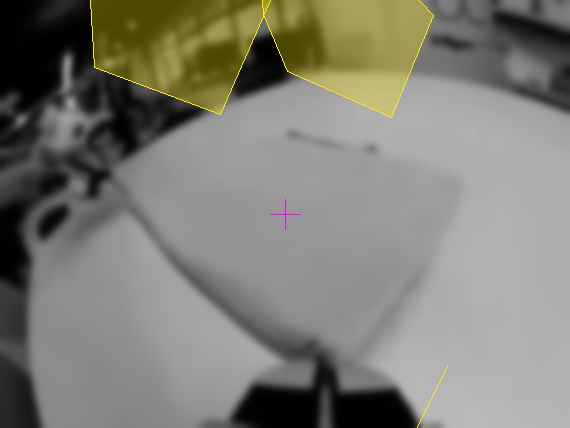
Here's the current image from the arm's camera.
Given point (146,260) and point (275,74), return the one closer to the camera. point (146,260)
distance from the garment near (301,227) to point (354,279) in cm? 6.3 cm
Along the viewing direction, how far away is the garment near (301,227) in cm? 19.2 cm
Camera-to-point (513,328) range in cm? 9.3 cm
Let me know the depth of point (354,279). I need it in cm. 14.2 cm
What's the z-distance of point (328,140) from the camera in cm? 33.7 cm
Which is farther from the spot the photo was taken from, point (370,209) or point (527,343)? point (370,209)
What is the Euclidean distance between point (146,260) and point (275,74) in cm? 236.3 cm
